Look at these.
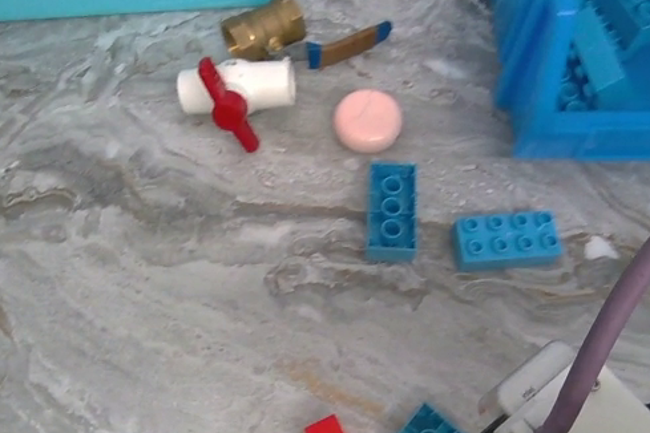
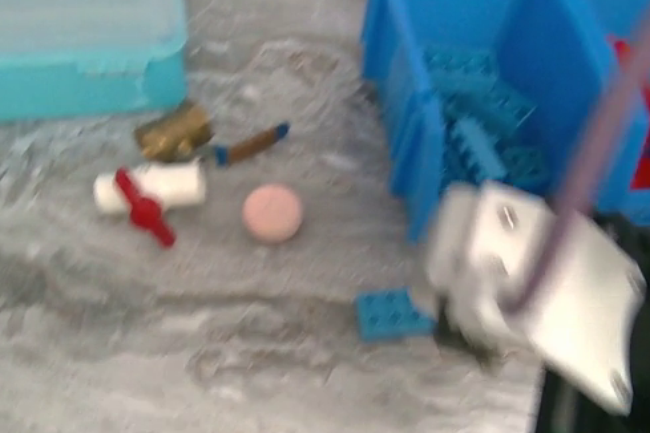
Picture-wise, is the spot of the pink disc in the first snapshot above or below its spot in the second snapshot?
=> above
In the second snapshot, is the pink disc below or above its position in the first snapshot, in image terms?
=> below
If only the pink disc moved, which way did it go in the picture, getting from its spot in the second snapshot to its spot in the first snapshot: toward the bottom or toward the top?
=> toward the top
